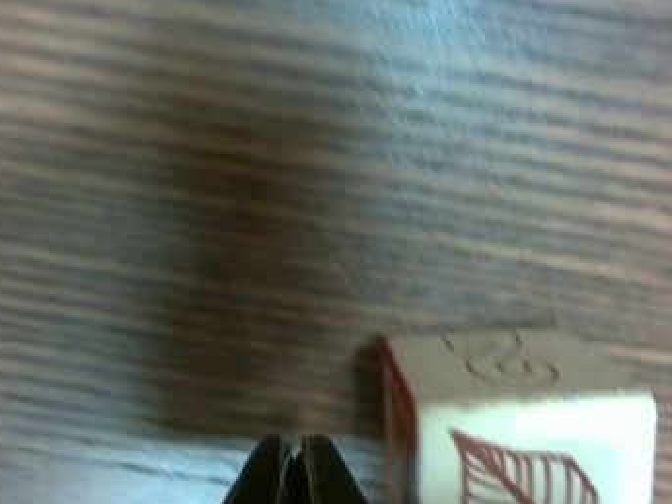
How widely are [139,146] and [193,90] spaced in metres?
0.013

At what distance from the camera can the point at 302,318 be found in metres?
0.107

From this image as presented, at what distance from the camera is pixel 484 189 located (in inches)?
4.15

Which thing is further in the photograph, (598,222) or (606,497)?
(598,222)

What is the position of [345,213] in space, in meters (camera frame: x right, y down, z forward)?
(0.001, -0.006, 0.104)

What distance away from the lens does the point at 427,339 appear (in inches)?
4.23

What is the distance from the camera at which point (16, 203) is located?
9.9 cm

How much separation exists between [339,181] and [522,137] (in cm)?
3.1

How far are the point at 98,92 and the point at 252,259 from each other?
36mm

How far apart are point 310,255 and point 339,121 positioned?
2.2 cm

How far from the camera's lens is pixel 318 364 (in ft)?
0.356

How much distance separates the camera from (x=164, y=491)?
0.111 m

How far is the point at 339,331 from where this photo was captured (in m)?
0.108

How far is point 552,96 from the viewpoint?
0.340ft

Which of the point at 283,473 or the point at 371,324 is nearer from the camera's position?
the point at 283,473

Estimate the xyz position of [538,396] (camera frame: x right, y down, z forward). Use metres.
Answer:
(0.026, 0.019, 0.085)

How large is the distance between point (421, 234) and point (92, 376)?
61 millimetres

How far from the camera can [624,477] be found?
8.6 cm

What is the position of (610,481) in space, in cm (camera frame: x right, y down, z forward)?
(3.6, 3.0, 8.5)

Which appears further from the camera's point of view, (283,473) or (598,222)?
(598,222)

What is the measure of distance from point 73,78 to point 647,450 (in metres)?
0.098
